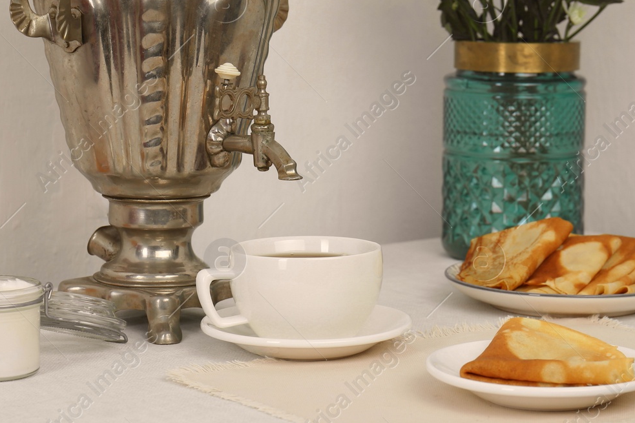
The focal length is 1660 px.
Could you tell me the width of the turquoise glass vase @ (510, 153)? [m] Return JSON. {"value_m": 0.128}
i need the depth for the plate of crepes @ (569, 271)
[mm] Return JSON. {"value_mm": 1269}
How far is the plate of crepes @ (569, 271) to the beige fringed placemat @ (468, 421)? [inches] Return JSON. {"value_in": 11.3}
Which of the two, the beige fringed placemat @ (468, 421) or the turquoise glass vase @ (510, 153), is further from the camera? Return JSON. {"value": "turquoise glass vase"}
